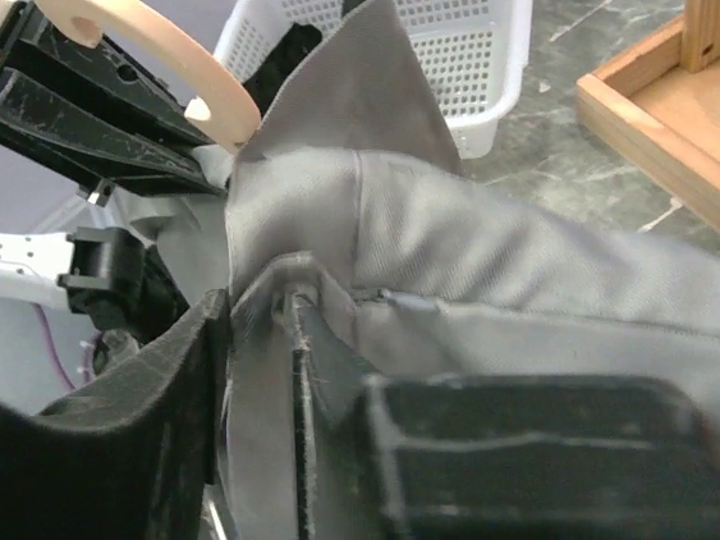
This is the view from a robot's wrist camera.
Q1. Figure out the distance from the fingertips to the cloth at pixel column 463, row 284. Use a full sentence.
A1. The distance separating the cloth at pixel column 463, row 284 from the fingertips is 7.3 cm.

